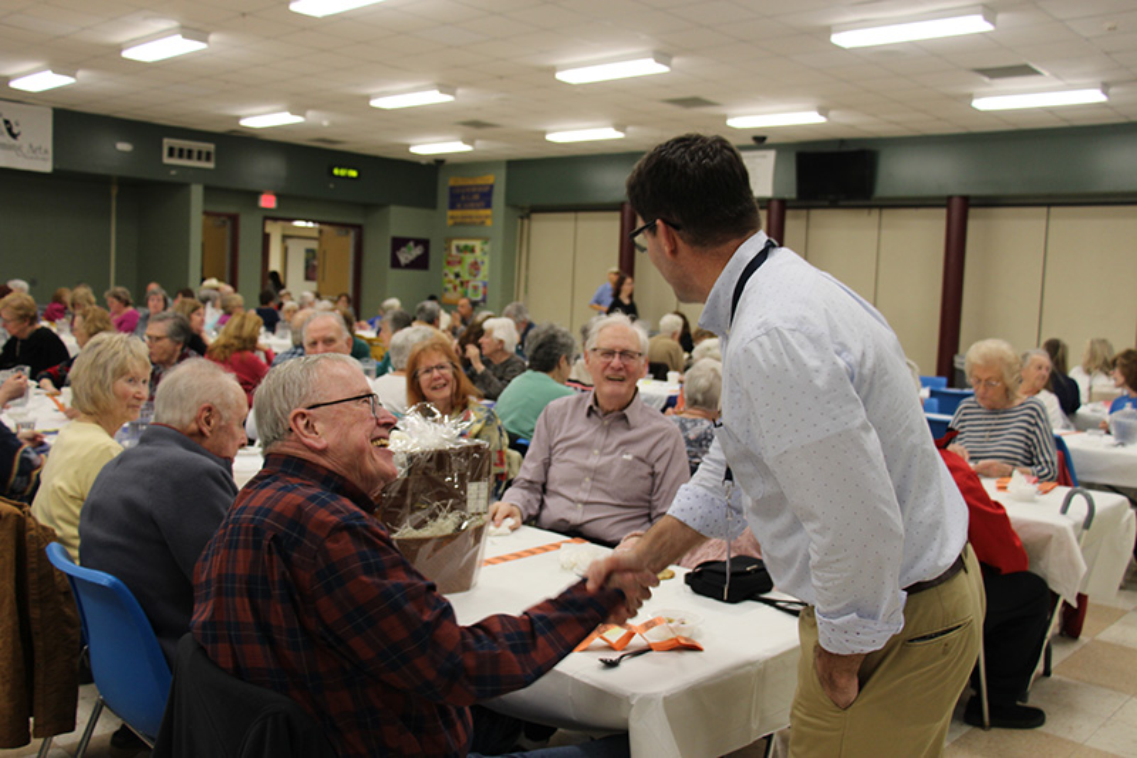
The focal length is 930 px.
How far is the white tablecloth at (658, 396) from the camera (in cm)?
748.0
